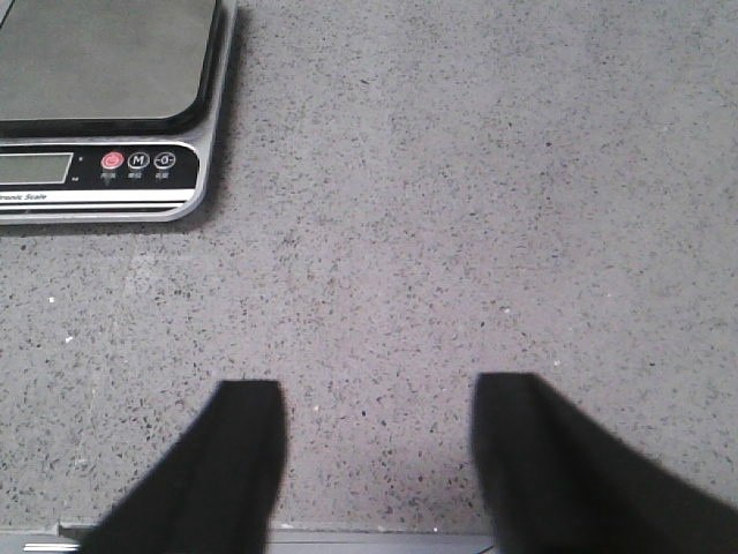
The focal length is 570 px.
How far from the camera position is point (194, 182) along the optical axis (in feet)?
1.024

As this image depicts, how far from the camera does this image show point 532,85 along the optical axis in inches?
14.96

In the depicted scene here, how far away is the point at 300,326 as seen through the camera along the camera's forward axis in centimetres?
28.9

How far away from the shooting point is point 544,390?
0.338ft

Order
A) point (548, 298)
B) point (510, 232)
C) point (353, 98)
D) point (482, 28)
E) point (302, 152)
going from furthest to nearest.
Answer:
1. point (482, 28)
2. point (353, 98)
3. point (302, 152)
4. point (510, 232)
5. point (548, 298)

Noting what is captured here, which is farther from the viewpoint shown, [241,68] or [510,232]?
[241,68]

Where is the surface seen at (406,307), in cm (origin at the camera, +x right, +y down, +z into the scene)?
(2.1, 2.3, 29.4)

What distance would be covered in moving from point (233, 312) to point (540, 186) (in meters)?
0.190

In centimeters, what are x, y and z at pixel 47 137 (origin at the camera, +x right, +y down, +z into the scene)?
(-18.2, -7.2, 32.8)

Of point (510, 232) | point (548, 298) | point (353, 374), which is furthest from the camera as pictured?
point (510, 232)

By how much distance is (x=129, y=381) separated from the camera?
275mm

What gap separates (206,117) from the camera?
1.106 ft

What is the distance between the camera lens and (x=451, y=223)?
322 millimetres

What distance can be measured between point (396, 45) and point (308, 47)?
0.203 feet

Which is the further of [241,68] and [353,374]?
[241,68]

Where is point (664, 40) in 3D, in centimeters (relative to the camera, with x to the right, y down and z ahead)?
(21.0, -15.6, 40.3)

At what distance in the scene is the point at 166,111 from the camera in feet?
1.053

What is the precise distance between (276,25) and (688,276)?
1.042 feet

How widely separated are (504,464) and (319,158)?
28.1 centimetres

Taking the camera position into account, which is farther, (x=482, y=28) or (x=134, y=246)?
(x=482, y=28)

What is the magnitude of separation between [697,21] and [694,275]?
0.730 ft

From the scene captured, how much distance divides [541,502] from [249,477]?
41mm

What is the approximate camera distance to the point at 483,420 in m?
0.099
